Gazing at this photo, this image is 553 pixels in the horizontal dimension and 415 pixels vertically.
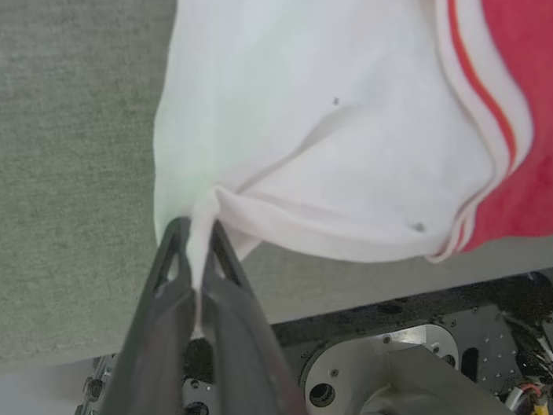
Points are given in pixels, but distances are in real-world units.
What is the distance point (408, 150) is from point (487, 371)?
0.545 meters

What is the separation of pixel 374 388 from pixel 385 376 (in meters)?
0.019

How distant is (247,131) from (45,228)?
6.9 cm

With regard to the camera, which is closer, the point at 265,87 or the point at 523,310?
the point at 265,87

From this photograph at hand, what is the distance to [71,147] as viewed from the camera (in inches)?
4.01

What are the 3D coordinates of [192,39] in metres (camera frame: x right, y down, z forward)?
(-0.023, -0.046, 0.100)

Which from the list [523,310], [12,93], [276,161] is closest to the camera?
[12,93]

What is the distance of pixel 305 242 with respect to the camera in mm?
137

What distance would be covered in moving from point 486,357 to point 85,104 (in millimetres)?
609

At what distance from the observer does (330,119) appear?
121 mm

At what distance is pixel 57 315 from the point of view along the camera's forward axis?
0.124 meters

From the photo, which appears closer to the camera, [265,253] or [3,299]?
[3,299]

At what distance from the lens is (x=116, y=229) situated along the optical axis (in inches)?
4.65

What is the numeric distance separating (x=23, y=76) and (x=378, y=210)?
0.394 ft

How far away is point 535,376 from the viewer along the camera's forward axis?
0.618 metres

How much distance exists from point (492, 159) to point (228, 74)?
10.2 centimetres

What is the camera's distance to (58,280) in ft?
0.392

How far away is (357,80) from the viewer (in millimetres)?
121

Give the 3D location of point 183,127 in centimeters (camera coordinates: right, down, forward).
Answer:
(-2.7, -2.3, 10.7)

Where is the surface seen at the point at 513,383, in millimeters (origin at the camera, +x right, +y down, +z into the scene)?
(315, 237, 599)

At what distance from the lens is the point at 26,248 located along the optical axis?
0.361 ft

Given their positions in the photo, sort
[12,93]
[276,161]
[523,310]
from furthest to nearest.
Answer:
[523,310] > [276,161] > [12,93]

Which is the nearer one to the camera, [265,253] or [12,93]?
[12,93]
